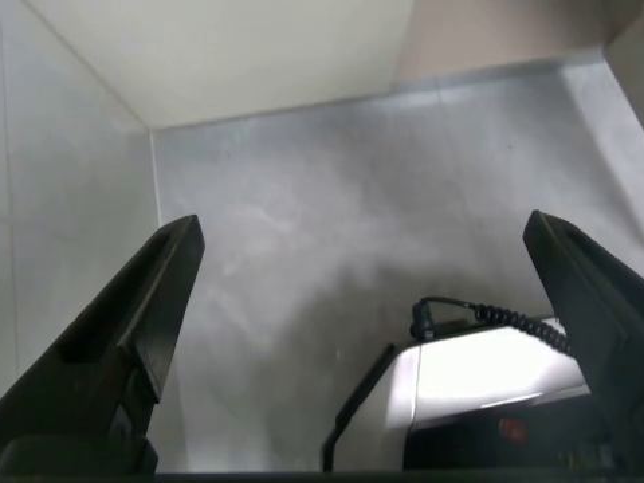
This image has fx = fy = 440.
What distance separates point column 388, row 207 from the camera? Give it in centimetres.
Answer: 79.8
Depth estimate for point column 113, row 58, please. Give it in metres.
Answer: 0.510
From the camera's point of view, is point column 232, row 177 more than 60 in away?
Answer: No
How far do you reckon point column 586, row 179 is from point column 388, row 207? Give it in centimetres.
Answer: 38.2
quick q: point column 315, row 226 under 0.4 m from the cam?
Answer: No
